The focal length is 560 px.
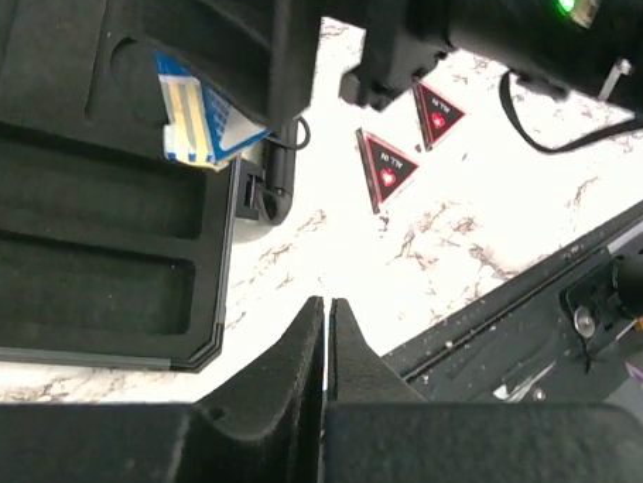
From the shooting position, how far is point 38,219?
0.881 feet

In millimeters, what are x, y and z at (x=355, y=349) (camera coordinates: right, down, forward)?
(7, 20, 105)

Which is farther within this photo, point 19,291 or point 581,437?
point 19,291

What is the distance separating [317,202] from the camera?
411mm

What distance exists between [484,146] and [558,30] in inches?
15.69

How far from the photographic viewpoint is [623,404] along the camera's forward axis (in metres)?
0.536

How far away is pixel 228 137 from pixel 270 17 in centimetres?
6.0

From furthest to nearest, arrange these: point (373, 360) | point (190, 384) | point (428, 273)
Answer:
point (428, 273) → point (190, 384) → point (373, 360)

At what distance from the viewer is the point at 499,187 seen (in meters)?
0.517

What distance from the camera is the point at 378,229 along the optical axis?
434 mm

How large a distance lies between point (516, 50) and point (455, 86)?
391mm

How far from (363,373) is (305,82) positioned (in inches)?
3.82

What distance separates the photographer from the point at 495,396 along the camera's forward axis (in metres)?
0.460

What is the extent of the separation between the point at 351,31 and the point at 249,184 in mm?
208

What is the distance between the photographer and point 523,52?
0.466 feet

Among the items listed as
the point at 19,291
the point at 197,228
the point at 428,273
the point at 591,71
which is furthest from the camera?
the point at 428,273

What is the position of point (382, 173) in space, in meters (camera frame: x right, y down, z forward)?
(0.049, -0.055, 0.440)

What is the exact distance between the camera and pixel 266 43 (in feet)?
0.521

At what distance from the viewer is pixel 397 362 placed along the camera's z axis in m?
0.419

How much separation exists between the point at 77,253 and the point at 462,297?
11.92 inches

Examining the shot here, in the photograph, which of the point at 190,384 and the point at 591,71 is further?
the point at 190,384

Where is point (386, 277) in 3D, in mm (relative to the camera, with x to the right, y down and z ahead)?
(51, 28, 429)

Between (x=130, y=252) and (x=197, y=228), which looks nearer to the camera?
(x=130, y=252)
